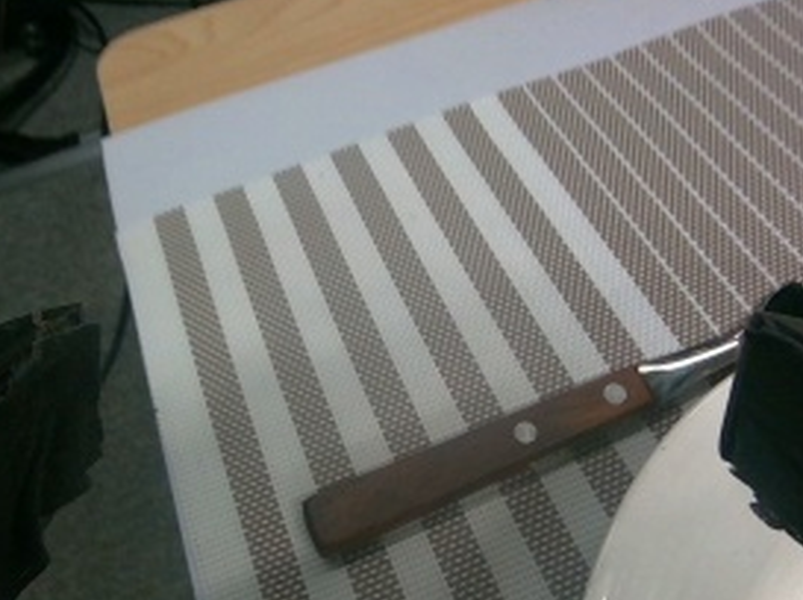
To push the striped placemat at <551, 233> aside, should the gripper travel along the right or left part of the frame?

right

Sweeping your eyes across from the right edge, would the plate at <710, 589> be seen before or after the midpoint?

before

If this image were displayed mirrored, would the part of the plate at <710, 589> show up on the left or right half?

left

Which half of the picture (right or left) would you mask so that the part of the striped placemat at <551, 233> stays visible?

left

